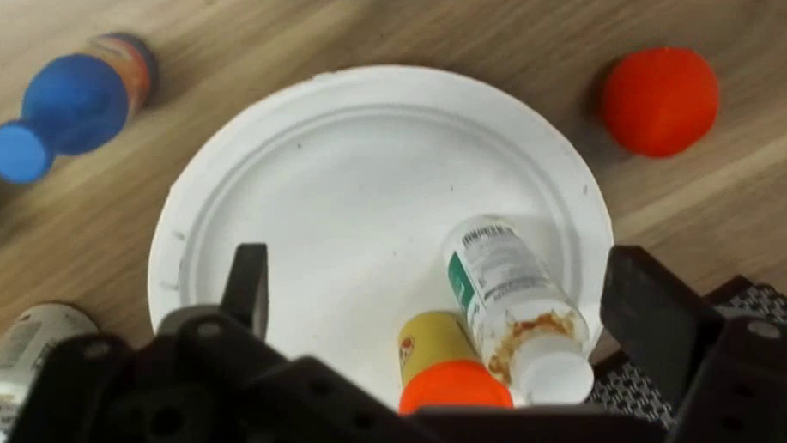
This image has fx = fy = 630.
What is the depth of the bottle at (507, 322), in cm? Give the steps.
Real size ≈ 3.9 cm
Edges: (477, 346), (556, 285)
Size in pixels = √((556 - 477)² + (346 - 285)²) = 100 px
Depth = focal length · real size / size in pixels = 630 · 3.9 / 100 = 24.6 cm
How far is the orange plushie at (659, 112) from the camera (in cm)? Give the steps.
Real size ≈ 4.3 cm
Edges: (659, 48), (659, 156)
Size in pixels = 156 - 48 = 108 px
Depth = focal length · real size / size in pixels = 630 · 4.3 / 108 = 25.1 cm
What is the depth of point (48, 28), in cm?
26.8
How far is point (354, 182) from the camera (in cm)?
29.5
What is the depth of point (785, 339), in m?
0.113
